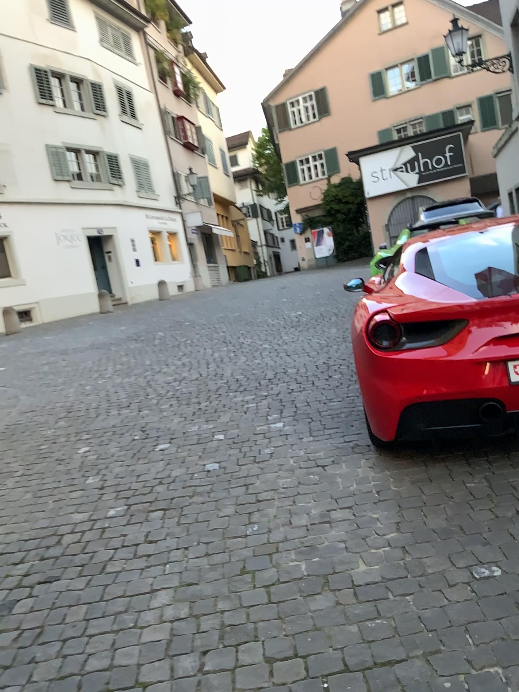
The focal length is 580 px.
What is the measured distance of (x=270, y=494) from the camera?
3.14m

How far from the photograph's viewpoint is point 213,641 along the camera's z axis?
80.6 inches

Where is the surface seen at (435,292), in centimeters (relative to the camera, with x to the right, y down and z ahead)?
(101, -26, 328)

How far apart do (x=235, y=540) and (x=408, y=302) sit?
1503 millimetres

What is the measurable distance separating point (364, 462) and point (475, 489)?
0.71m

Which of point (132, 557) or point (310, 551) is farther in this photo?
point (132, 557)

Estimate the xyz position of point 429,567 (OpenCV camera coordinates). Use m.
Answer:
(0.66, 0.89, 2.23)

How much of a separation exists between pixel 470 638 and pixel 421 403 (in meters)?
1.21

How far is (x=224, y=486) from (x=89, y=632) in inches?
49.4

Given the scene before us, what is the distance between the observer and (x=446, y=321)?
9.43 feet

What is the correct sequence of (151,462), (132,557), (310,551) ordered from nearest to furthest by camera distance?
1. (310,551)
2. (132,557)
3. (151,462)

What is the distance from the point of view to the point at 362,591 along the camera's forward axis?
216cm

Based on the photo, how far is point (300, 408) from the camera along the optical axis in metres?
4.59

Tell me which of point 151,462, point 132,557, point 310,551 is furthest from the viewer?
point 151,462

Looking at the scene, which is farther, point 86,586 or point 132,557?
point 132,557

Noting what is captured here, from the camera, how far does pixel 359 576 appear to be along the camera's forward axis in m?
2.26

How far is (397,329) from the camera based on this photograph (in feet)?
9.78

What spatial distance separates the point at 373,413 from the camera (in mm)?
3086

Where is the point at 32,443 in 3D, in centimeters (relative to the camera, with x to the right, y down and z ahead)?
(-190, 88, 487)

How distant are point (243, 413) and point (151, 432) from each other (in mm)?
756

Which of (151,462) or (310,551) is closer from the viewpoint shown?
(310,551)

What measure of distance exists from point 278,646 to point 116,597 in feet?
2.61

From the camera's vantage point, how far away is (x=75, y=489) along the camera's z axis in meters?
3.69
